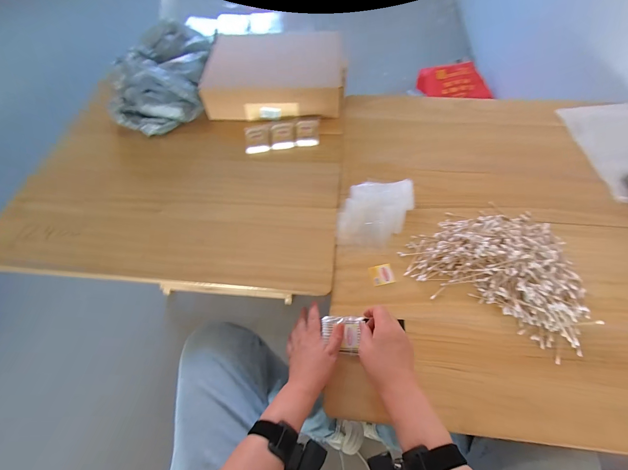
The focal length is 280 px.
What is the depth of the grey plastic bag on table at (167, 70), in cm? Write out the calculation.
Endpoints: (162, 19), (162, 135)
Physical span ≈ 32.2 cm
Span in the image = 135 − 19 = 116 px
Depth = focal length × physical span ÷ span in the image = 280 × 32.2 ÷ 116 = 77.7 cm
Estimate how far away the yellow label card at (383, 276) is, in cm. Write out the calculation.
Endpoints: (371, 277), (393, 272)
Physical span ≈ 4.3 cm
Span in the image = √((393 − 371)² + (277 − 272)²) = 23 px
Depth = focal length × physical span ÷ span in the image = 280 × 4.3 ÷ 23 = 52.3 cm
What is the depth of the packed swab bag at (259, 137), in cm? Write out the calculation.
Endpoints: (258, 124), (258, 154)
Physical span ≈ 7.4 cm
Span in the image = 154 − 124 = 30 px
Depth = focal length × physical span ÷ span in the image = 280 × 7.4 ÷ 30 = 69.1 cm
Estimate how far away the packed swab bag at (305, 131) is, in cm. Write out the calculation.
Endpoints: (307, 118), (307, 147)
Physical span ≈ 7.3 cm
Span in the image = 147 − 118 = 29 px
Depth = focal length × physical span ÷ span in the image = 280 × 7.3 ÷ 29 = 70.5 cm
